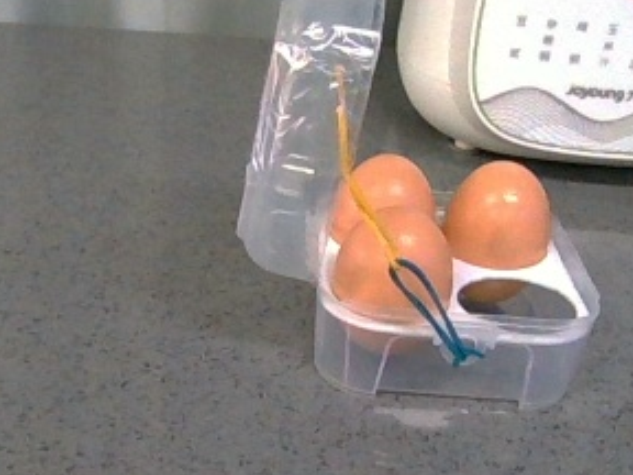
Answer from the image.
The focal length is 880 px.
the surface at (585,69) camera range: 47.7cm
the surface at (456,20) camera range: 49.1cm
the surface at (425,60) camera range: 52.3cm
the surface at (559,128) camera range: 49.1cm
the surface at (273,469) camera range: 27.5cm
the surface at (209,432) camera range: 28.9cm
